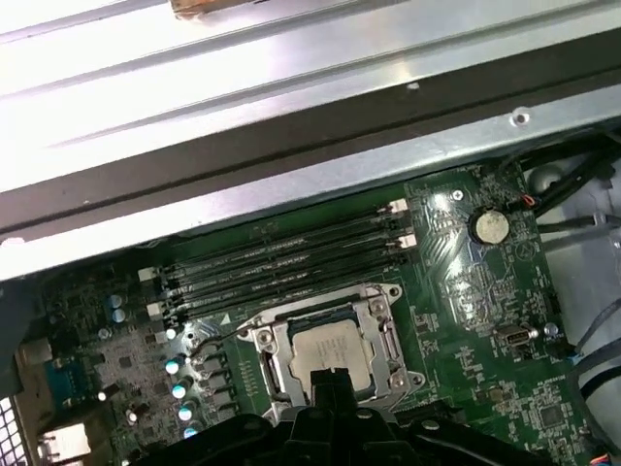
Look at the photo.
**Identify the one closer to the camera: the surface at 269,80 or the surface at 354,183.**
The surface at 354,183.

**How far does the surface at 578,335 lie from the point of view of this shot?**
247 mm.

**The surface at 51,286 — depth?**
232 mm.

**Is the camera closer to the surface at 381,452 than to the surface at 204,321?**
Yes.

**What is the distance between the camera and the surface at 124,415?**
232 mm.

